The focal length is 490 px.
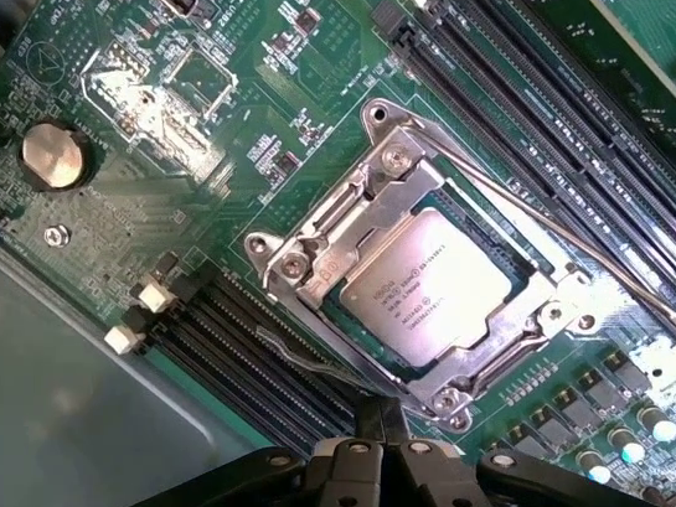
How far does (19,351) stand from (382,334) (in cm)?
12.9

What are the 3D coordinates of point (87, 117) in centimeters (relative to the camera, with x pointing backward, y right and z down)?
(-15.4, -7.9, -4.3)

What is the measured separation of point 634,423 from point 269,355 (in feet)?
0.428

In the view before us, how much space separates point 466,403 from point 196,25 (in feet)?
0.485

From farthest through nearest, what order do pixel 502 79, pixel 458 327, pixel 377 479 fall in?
pixel 458 327, pixel 502 79, pixel 377 479

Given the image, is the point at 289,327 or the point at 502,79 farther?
the point at 289,327

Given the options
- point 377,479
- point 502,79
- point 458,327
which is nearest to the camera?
point 377,479

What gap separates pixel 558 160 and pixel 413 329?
0.067 meters

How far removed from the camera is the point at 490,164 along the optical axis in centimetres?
14.5

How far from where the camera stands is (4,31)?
0.165 m

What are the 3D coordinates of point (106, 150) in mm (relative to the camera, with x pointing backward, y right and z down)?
(-157, -75, -33)

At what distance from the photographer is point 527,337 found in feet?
0.514

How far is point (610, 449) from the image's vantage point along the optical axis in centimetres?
17.2

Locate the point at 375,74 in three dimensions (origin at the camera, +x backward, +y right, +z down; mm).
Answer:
(-143, 11, -52)

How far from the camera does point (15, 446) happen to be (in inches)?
7.32

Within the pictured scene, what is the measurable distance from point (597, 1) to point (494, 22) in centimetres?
3.2

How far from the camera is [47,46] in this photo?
149 mm

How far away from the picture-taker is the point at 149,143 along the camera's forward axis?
0.155m

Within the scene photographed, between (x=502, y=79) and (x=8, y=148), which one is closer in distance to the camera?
(x=502, y=79)

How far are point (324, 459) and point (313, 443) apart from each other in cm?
7.7

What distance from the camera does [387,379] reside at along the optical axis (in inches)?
6.63

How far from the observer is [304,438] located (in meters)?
0.180

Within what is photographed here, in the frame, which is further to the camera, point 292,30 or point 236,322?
point 236,322
